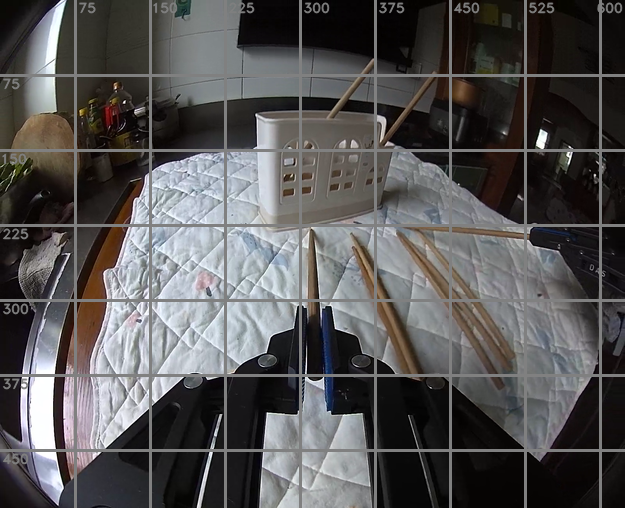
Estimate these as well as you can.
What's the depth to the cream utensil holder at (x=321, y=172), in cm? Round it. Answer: 28
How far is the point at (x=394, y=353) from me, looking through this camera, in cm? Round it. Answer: 19
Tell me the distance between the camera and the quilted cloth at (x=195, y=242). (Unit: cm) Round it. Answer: 28
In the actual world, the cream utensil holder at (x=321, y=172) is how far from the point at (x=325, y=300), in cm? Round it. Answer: 15
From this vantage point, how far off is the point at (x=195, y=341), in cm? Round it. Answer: 19
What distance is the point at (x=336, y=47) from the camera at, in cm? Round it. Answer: 80
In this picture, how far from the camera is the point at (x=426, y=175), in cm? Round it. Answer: 54
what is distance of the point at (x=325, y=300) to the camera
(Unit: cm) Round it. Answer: 23
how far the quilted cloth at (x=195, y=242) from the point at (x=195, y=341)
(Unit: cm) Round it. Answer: 14
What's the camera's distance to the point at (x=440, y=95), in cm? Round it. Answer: 113
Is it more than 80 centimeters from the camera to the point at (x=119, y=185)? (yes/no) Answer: no
